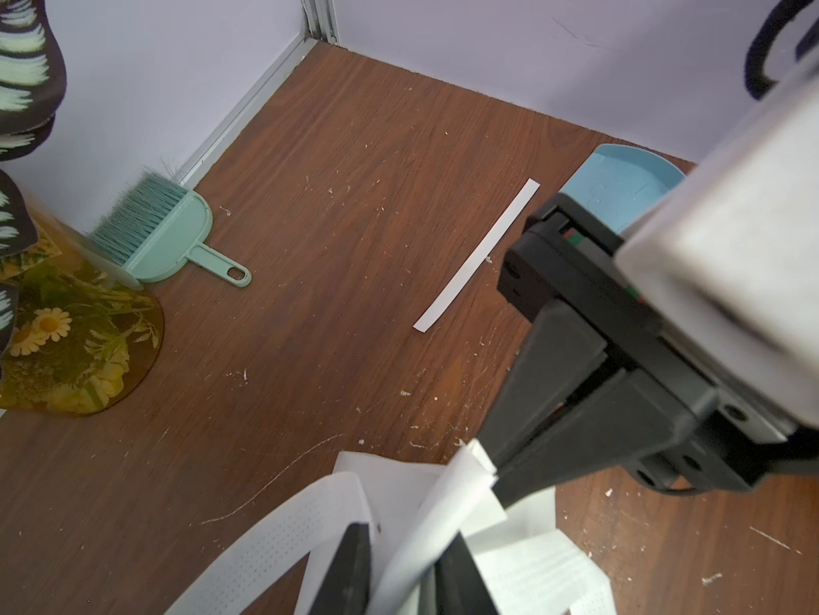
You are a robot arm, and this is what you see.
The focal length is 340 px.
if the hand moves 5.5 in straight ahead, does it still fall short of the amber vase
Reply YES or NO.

YES

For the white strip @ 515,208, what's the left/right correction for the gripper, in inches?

right: 5.2 in

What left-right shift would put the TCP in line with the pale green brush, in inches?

left: 11.1 in

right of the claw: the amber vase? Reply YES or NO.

NO

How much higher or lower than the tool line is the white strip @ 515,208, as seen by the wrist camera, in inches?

up: 1.1 in

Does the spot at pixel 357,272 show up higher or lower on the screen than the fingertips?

higher

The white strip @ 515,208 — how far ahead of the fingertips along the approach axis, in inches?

14.1 in

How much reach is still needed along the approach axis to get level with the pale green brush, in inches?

13.2 in

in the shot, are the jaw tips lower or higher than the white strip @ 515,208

lower

